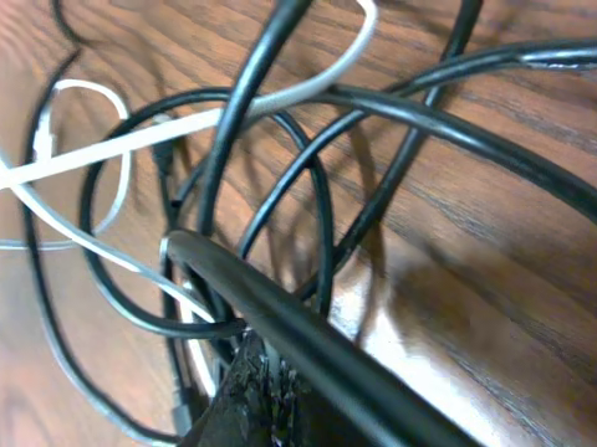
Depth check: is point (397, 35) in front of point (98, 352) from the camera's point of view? Yes
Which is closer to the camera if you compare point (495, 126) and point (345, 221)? Point (495, 126)
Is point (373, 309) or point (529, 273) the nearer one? Point (529, 273)
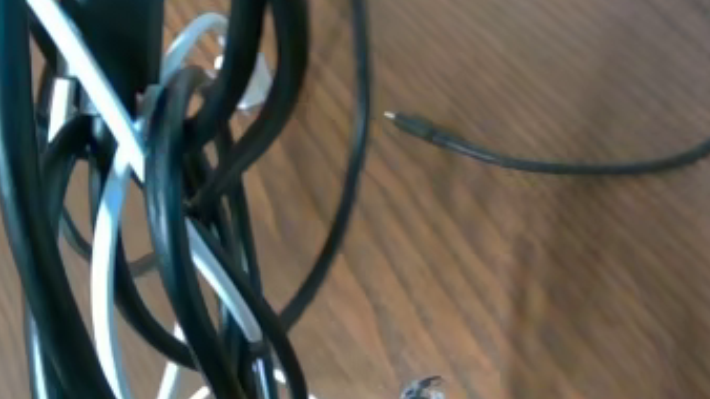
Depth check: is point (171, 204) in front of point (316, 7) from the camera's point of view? Yes
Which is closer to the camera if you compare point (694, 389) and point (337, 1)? Point (694, 389)
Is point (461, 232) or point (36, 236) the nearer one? Point (36, 236)
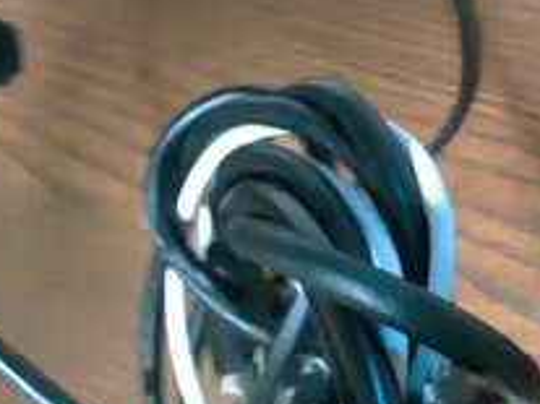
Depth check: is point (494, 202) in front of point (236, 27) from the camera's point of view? Yes
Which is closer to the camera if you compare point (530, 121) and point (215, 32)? Point (530, 121)
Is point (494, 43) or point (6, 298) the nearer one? Point (494, 43)
